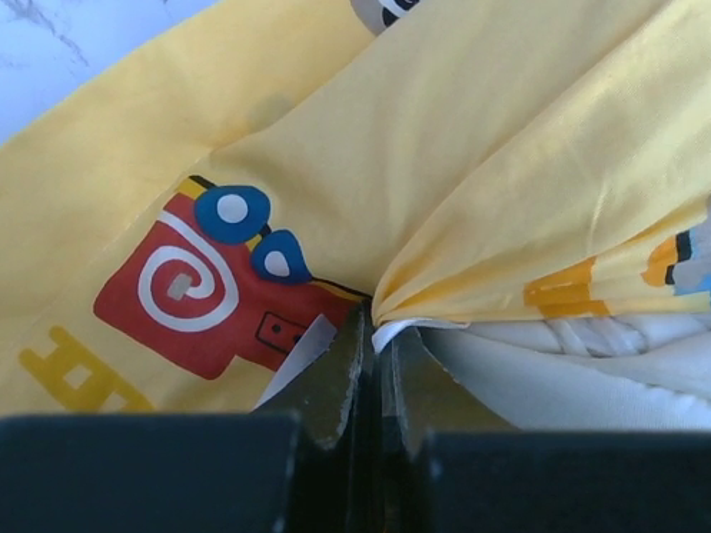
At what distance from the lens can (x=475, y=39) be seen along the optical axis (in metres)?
0.147

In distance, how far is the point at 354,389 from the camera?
0.090 m

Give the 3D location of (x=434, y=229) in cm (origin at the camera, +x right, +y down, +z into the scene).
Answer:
(2.0, -0.9, 13.9)

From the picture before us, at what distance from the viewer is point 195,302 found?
167mm

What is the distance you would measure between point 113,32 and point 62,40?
2.6 centimetres

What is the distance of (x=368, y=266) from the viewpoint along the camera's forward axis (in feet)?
0.499

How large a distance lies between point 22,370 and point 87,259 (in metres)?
0.036

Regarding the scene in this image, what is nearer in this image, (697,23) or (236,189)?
(697,23)

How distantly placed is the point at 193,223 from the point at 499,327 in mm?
94

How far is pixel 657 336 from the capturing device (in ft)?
0.458

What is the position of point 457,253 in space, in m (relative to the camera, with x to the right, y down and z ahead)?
(0.025, -0.003, 0.136)

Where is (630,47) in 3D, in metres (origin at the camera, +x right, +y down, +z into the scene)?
(0.069, -0.055, 0.135)

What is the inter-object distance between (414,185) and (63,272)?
106 millimetres

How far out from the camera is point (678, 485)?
3.4 cm

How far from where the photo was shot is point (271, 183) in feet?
0.551

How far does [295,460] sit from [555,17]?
0.466ft

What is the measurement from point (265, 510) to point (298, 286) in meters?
0.129

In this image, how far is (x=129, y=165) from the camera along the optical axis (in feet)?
0.577

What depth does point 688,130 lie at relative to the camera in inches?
5.31

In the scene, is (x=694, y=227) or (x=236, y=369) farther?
(x=236, y=369)
